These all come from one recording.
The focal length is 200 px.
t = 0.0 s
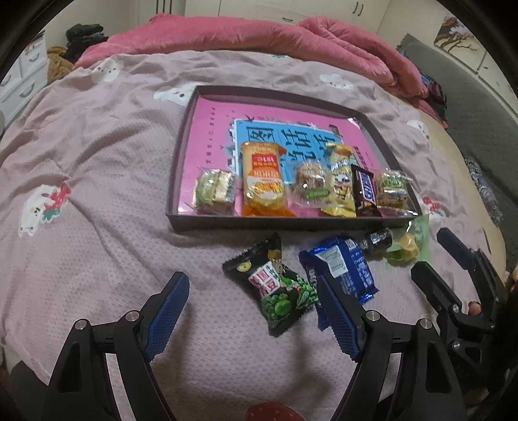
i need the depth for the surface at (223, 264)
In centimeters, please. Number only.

15.5

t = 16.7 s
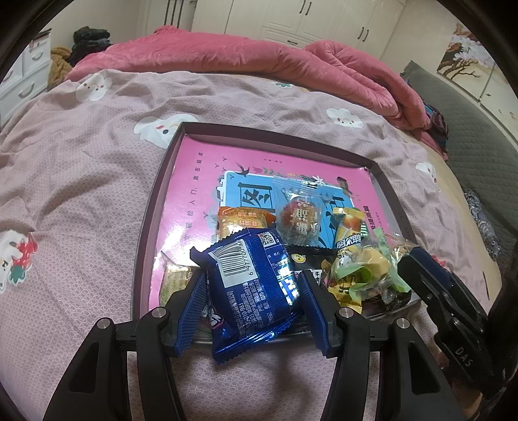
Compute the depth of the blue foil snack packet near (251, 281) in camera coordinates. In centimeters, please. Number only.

10.6

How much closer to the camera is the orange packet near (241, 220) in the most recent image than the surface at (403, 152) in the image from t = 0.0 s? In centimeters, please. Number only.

13.1

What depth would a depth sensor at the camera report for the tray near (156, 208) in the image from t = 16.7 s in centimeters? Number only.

15.5

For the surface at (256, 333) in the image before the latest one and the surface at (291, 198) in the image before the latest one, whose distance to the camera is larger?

surface at (291, 198) in the image before the latest one

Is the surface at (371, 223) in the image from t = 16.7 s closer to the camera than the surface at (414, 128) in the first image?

yep

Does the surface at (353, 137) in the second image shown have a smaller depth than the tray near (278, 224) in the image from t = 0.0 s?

nope

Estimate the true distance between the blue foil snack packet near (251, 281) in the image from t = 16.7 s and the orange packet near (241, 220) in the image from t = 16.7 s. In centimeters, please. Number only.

6.7

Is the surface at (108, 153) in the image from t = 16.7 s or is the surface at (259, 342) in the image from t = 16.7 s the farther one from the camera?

surface at (108, 153) in the image from t = 16.7 s

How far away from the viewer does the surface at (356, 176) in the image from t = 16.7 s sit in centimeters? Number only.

27.8

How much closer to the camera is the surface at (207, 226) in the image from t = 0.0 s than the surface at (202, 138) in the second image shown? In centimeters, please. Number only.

7.3

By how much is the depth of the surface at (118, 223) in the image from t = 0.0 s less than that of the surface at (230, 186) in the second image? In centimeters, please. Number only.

7.3

